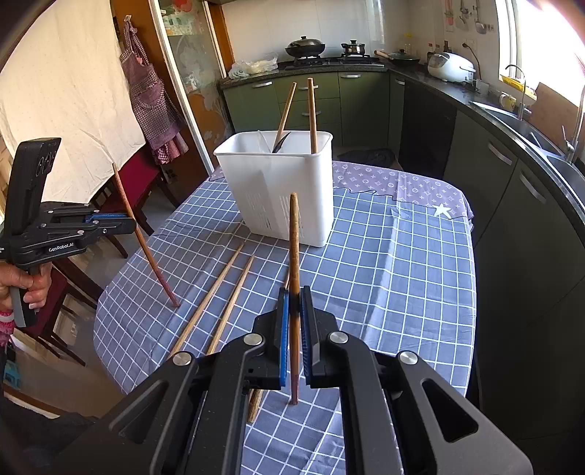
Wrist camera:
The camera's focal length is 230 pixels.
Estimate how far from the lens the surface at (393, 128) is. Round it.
1.47 m
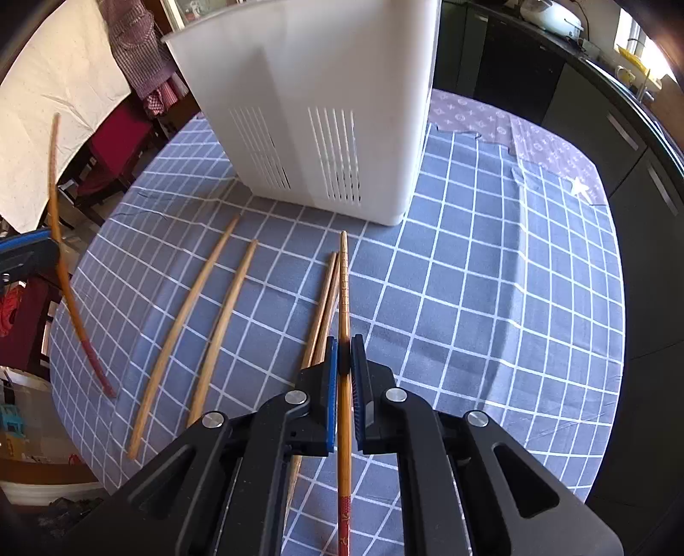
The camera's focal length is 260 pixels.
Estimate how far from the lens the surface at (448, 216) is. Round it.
0.19 m
